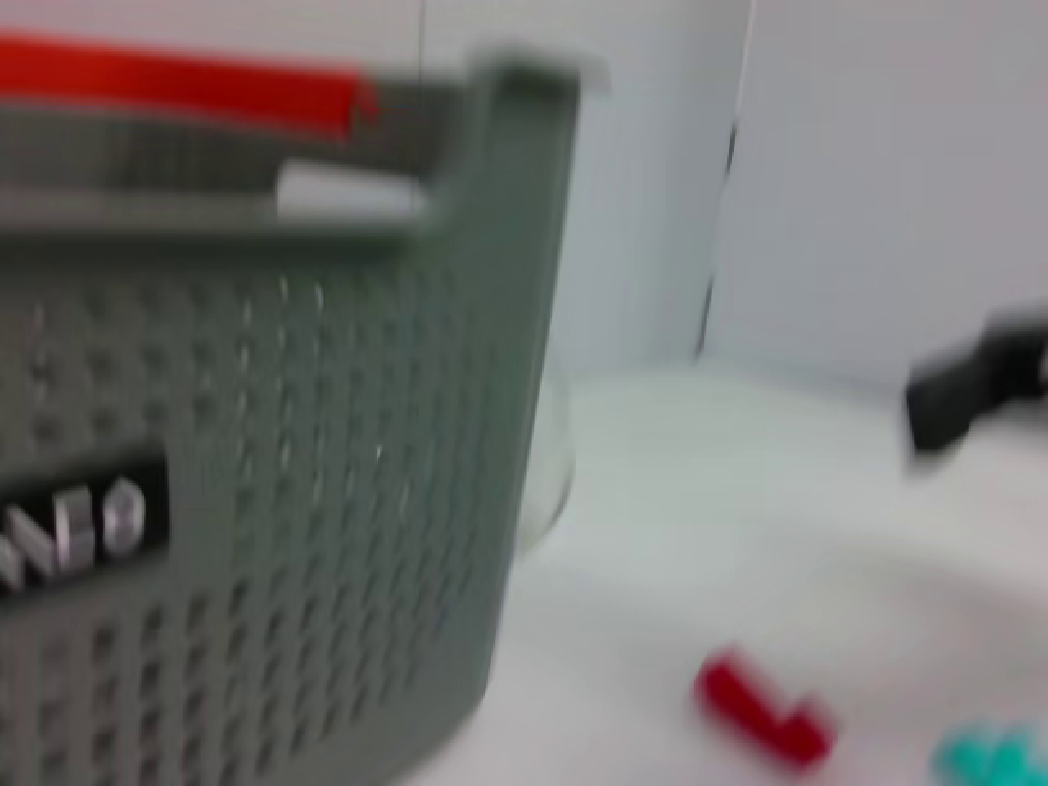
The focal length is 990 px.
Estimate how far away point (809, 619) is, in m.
0.427
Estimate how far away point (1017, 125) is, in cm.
77.5
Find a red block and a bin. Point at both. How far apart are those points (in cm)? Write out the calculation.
Red block: at (763, 711), depth ≈ 33.8 cm
Bin: at (293, 492), depth ≈ 22.5 cm
Difference in the image plane ≈ 15.8 cm
Depth difference = 33.8 - 22.5 = 11.3 cm
Straight-line distance = √(difference in the image plane² + depth difference²) = √(15.8² + 11.3²) = 19.4 cm
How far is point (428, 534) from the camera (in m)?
0.270
